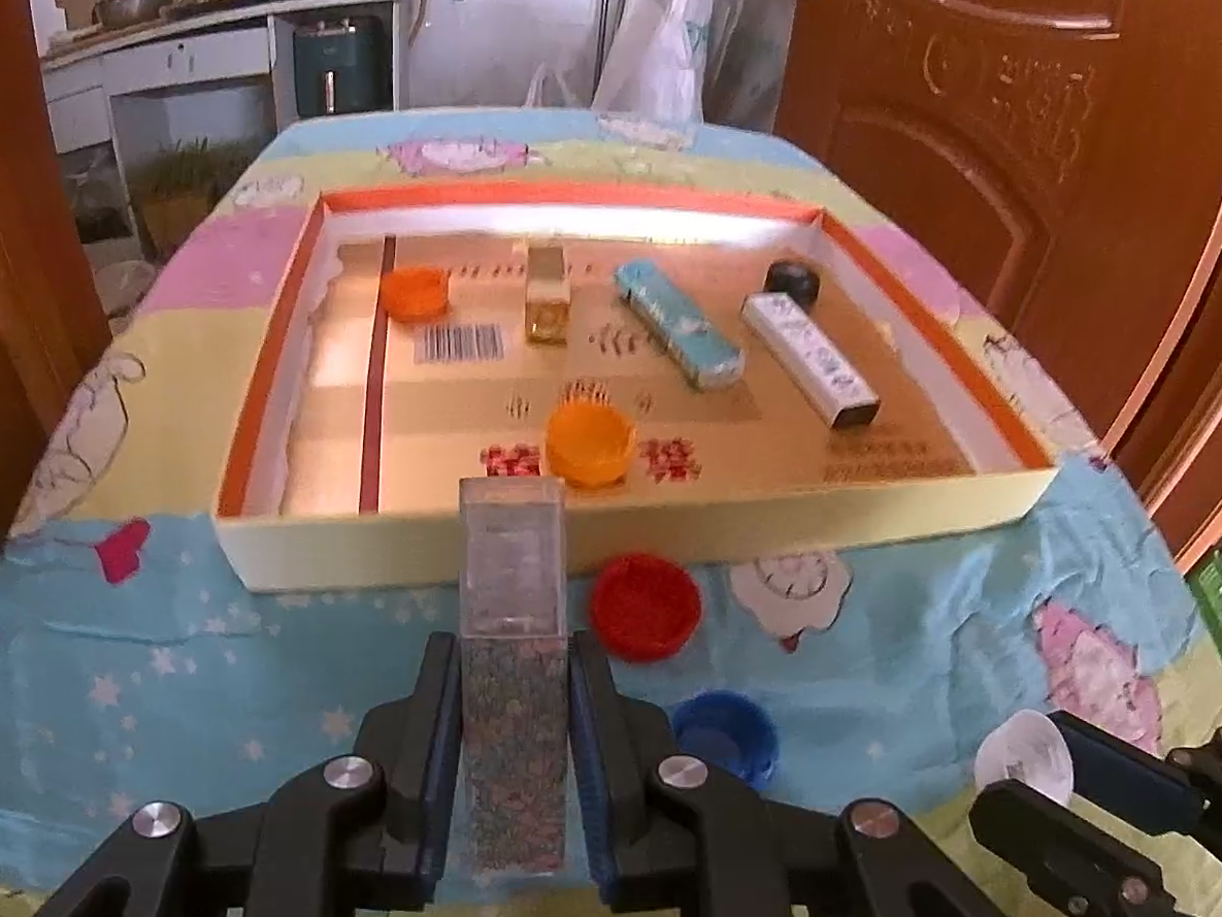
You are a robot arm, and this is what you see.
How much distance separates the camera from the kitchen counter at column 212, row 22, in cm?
Roughly 113.2 cm from the viewpoint.
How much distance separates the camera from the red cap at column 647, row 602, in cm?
Roughly 17.3 cm from the viewpoint.
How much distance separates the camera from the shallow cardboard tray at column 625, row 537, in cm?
Roughly 17.3 cm from the viewpoint.
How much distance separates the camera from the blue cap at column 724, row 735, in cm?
Roughly 14.9 cm from the viewpoint.
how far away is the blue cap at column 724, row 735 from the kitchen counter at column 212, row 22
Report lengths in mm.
Looks like 1776 mm.
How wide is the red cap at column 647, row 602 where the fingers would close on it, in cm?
Close to 3.1 cm.
